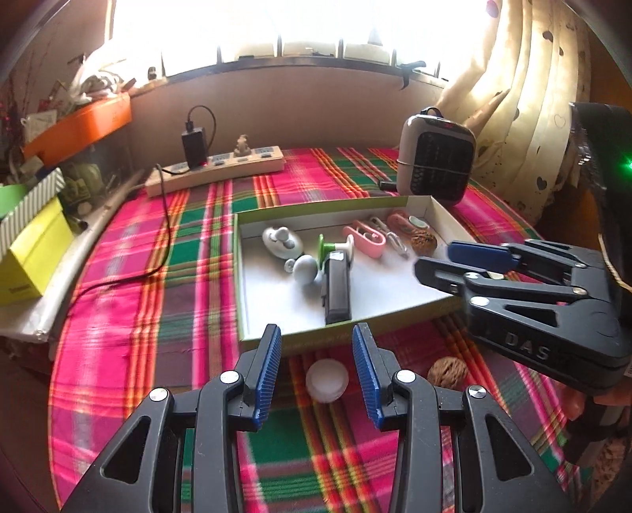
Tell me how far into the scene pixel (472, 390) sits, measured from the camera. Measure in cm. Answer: 6.4 cm.
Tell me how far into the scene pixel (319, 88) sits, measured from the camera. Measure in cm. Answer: 44.3 cm.
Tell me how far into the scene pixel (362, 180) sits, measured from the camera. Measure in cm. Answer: 38.1 cm.
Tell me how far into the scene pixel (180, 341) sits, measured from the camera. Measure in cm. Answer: 17.1 cm.
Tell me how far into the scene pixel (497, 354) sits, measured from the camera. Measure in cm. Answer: 16.6 cm.
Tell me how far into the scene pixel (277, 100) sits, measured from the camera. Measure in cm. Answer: 44.8 cm.
